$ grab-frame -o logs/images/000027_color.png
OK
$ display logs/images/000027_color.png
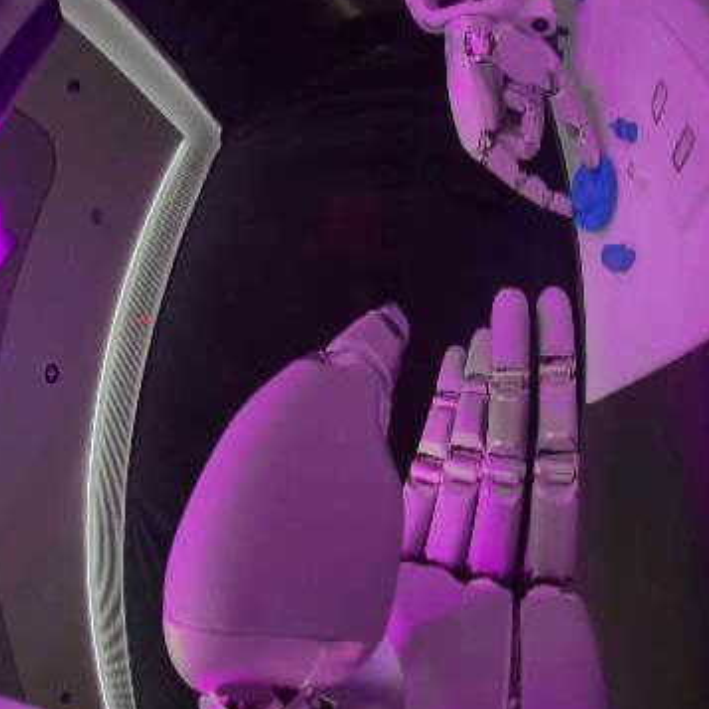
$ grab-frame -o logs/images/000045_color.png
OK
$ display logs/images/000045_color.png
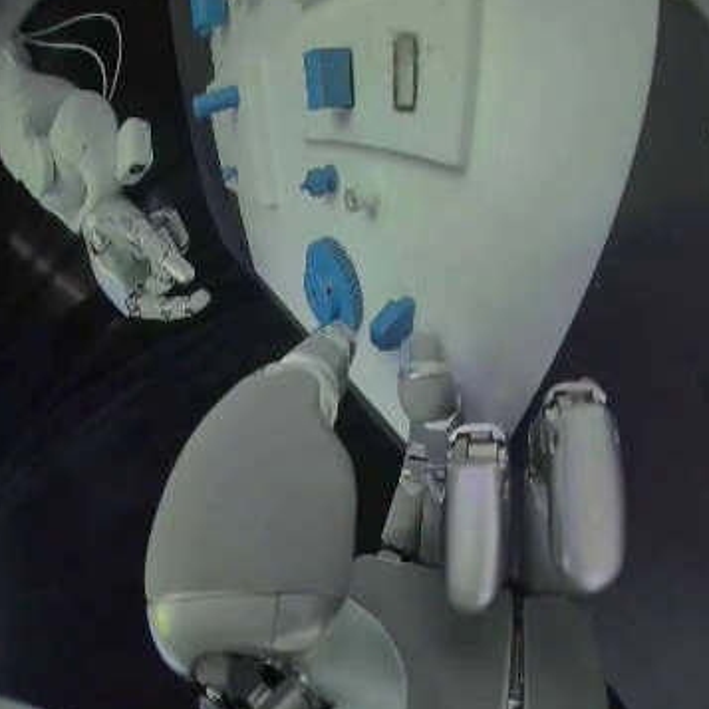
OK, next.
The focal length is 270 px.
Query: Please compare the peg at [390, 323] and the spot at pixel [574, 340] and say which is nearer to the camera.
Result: I'd say the spot at pixel [574, 340].
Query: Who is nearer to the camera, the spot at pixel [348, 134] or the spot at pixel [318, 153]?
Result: That's the spot at pixel [348, 134].
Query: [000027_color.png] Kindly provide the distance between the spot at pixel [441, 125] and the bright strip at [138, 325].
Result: I get 151.5 cm.
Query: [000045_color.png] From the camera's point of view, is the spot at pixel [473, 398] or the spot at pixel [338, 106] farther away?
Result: The spot at pixel [473, 398] is further away.
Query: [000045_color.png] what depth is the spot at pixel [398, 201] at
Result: 14.1 cm.
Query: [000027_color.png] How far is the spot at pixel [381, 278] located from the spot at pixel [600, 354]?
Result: They're about 58.8 cm apart.
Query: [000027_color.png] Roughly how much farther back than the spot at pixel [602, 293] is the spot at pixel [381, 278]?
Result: Looks like 54.2 cm.
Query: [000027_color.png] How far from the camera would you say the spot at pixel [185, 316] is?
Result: The spot at pixel [185, 316] sits about 107.9 cm away.
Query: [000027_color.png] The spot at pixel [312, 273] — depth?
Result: Roughly 84.5 cm.
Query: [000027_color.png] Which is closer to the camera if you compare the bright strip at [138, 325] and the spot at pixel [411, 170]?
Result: That's the spot at pixel [411, 170].
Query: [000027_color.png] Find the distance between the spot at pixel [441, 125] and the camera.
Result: About 80.9 cm from the camera.
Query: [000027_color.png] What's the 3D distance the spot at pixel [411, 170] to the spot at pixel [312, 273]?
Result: About 41.8 cm apart.
